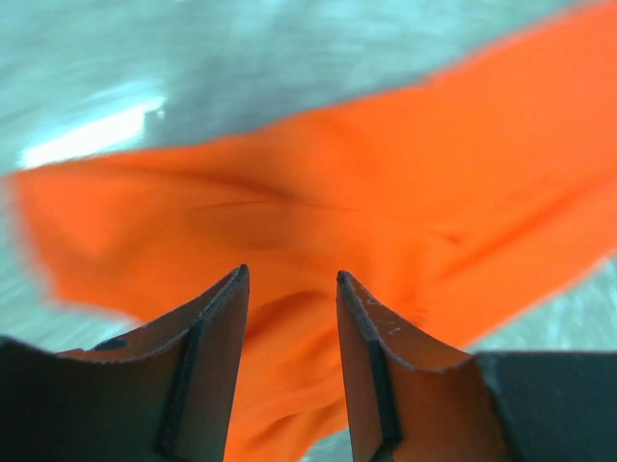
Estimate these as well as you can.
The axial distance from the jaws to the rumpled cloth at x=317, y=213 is 8 centimeters.
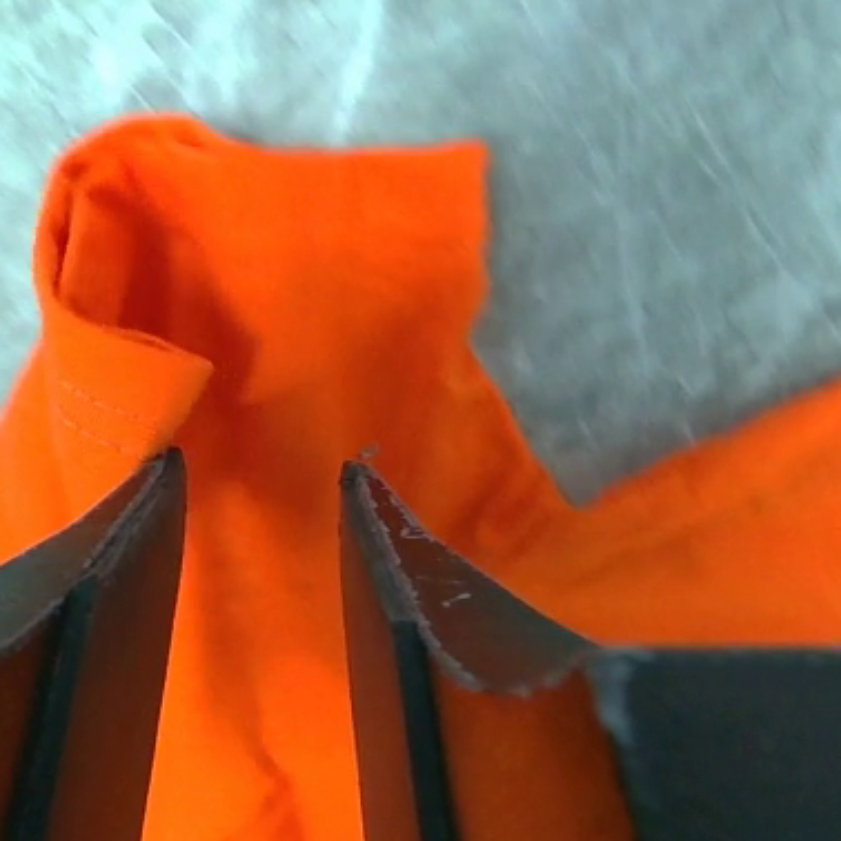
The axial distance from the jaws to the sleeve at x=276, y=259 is 4 centimeters.
